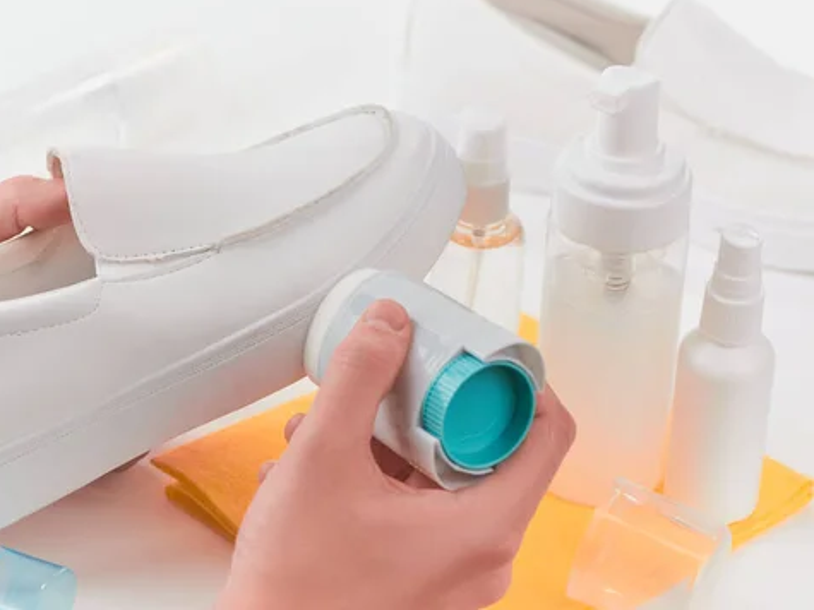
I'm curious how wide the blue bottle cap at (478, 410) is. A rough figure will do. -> 4 centimeters.
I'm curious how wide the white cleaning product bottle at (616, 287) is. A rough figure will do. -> 5 centimeters.
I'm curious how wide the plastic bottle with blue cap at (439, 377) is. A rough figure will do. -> 6 centimeters.
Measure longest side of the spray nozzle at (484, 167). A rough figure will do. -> 4 centimeters.
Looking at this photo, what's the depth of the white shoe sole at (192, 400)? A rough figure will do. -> 84 centimeters.
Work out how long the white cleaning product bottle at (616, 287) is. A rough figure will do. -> 16 centimeters.
